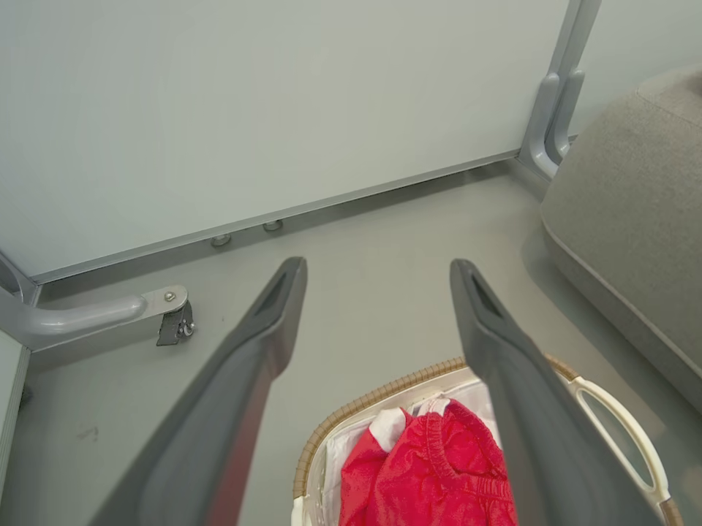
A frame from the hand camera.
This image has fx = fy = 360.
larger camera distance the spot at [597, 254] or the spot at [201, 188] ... the spot at [201, 188]
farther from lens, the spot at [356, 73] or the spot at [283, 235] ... the spot at [283, 235]
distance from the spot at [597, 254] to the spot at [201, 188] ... 59cm
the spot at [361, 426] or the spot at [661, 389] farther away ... the spot at [661, 389]
